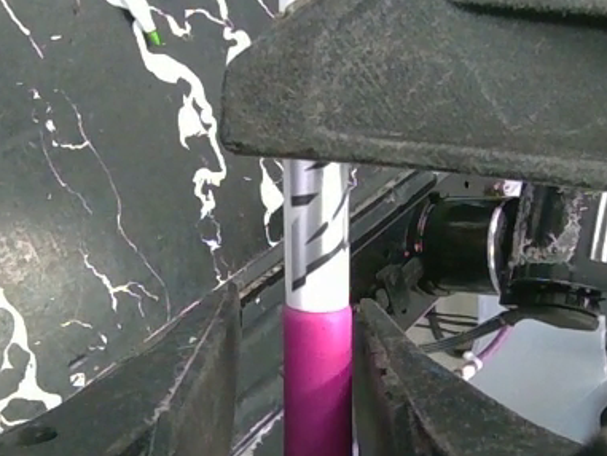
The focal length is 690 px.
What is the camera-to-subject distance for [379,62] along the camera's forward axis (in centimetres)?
9.5

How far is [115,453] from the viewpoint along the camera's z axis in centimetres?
7.0

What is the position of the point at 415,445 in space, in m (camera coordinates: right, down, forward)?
(0.013, 0.025, 0.078)

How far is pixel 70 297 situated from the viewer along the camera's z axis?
11.30 inches

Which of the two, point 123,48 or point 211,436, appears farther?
point 123,48

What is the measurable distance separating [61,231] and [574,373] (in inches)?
20.17

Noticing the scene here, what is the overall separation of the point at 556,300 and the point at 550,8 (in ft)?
0.966

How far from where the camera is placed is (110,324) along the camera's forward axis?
0.300 meters

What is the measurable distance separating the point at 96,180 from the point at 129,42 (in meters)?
0.064

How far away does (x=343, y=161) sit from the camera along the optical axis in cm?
9.7

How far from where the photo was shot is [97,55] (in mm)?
294

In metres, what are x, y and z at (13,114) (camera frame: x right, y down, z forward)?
(-0.113, -0.045, 0.269)

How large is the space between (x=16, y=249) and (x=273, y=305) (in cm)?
14.4

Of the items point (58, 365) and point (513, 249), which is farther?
point (513, 249)

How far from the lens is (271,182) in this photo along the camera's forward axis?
366mm

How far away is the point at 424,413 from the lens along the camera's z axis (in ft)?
0.282

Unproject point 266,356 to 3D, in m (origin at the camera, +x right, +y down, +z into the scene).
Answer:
(-0.020, 0.068, 0.368)

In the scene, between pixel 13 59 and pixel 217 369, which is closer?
pixel 217 369

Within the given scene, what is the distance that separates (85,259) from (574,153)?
0.235m

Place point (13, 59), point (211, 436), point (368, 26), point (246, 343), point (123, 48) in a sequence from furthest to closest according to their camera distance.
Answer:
1. point (246, 343)
2. point (123, 48)
3. point (13, 59)
4. point (211, 436)
5. point (368, 26)

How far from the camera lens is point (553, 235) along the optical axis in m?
0.360

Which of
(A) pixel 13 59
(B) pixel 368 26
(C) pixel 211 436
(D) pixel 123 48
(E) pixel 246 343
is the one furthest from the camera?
(E) pixel 246 343

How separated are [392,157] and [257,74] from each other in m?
0.022
